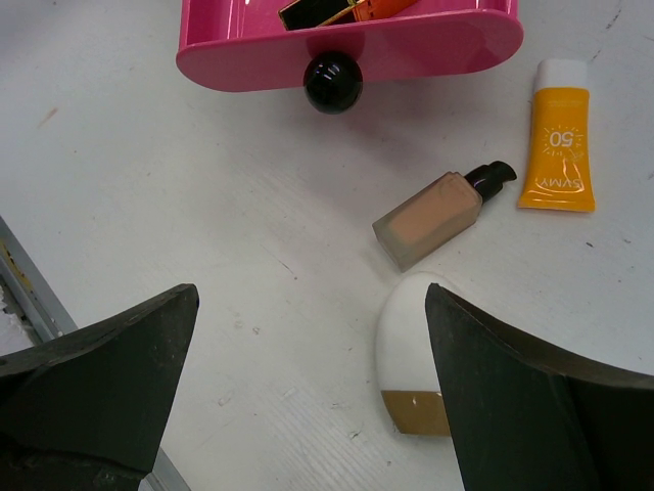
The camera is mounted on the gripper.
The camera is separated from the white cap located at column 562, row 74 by 28 cm.
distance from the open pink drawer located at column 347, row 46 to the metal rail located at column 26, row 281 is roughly 36 cm
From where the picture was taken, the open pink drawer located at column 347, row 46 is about 20 cm away.
